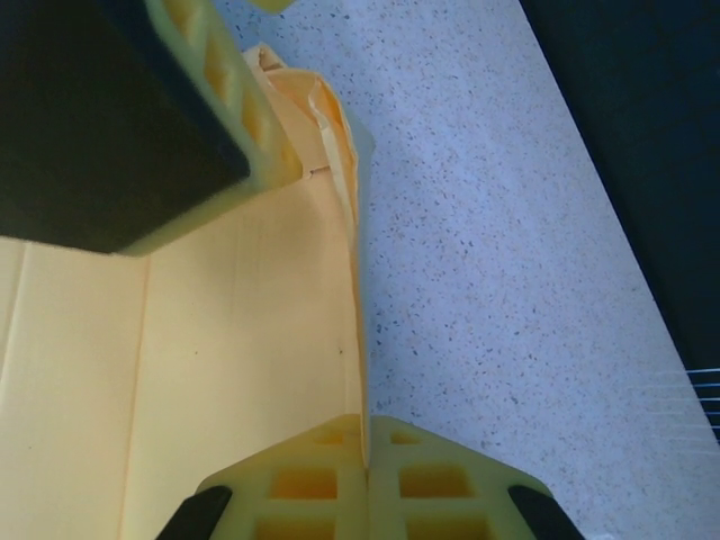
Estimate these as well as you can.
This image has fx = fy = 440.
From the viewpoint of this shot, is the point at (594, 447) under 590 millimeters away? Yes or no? Yes.
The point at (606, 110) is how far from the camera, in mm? 461 millimeters.
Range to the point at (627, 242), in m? 0.472 meters.
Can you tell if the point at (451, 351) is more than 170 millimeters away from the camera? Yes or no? Yes.
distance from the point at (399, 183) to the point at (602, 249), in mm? 264 millimeters.
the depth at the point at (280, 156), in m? 0.086 meters.
